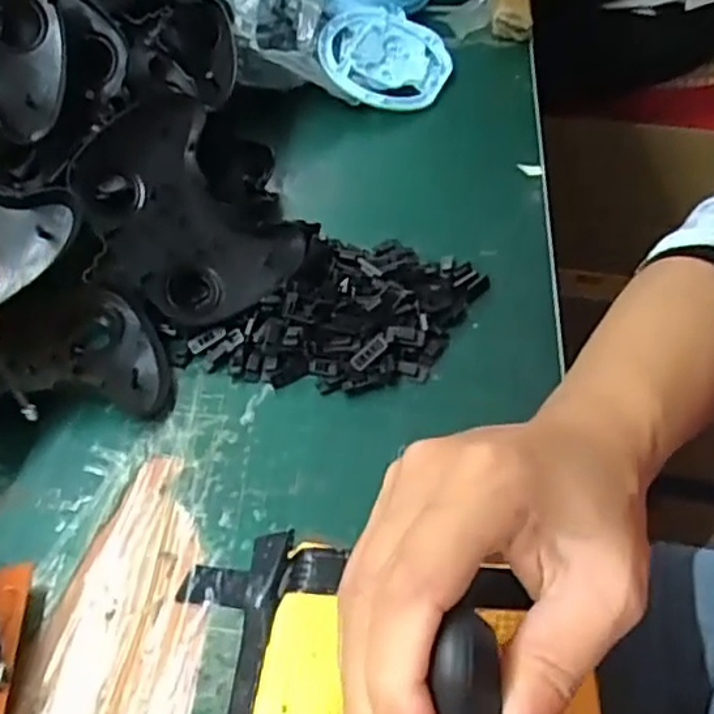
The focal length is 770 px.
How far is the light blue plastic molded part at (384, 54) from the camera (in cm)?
58.9
